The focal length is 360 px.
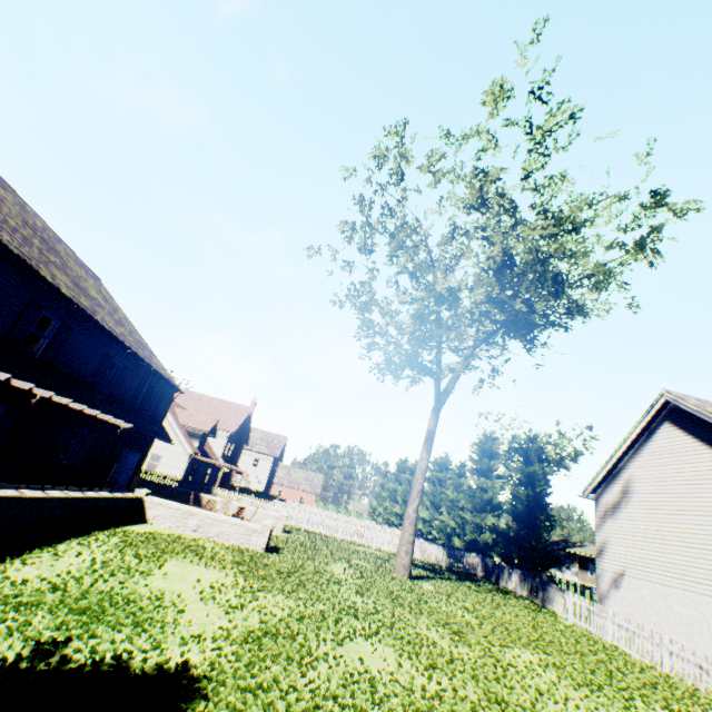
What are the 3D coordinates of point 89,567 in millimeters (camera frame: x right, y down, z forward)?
(-5835, 4642, 7797)

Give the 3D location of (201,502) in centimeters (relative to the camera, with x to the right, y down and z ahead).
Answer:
(-987, 937, 2281)

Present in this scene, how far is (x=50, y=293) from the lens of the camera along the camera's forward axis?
13.2m

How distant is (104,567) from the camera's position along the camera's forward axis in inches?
316

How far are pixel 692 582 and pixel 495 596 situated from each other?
805cm

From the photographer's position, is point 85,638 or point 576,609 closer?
point 85,638

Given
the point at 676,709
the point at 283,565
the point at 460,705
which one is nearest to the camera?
the point at 460,705

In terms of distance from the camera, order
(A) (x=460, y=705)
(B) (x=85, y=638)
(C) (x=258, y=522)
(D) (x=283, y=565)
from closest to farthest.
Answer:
(B) (x=85, y=638), (A) (x=460, y=705), (D) (x=283, y=565), (C) (x=258, y=522)

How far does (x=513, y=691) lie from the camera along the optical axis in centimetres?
724

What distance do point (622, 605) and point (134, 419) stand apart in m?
25.2

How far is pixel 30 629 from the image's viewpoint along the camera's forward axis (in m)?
5.52

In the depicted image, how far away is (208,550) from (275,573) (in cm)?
255

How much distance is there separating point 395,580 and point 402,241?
1565 centimetres

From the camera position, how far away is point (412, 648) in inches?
317

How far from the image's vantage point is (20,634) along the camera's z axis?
211 inches

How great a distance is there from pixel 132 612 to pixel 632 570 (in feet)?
63.3

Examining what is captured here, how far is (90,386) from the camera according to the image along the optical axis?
16.5m

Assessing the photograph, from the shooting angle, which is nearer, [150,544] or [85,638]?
[85,638]

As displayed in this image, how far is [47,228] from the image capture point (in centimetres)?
1733

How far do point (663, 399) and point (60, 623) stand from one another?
2121 centimetres

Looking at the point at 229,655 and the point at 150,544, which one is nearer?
the point at 229,655

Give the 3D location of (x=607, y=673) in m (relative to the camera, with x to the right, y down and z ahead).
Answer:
(6.78, 8.55, 9.58)

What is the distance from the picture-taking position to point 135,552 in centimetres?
932
